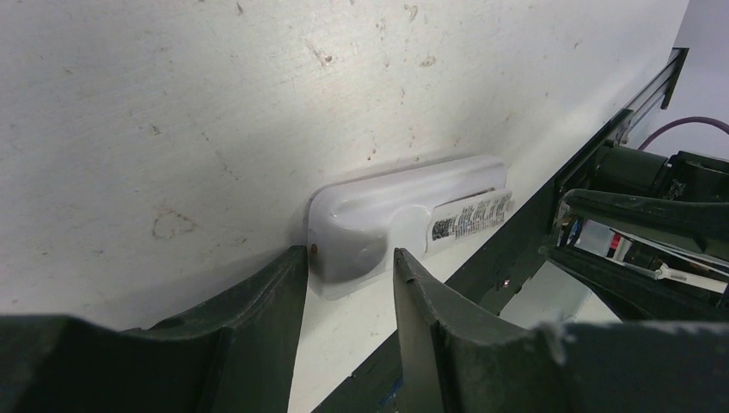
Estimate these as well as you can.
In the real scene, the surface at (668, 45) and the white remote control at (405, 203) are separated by 52 centimeters, point to point.
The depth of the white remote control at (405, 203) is 16 centimeters.
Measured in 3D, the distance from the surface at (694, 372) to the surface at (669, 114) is 76 centimeters.
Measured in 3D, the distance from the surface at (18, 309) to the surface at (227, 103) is 7 centimeters.
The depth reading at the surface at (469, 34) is 18 centimeters.
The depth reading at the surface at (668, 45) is 47 centimeters.
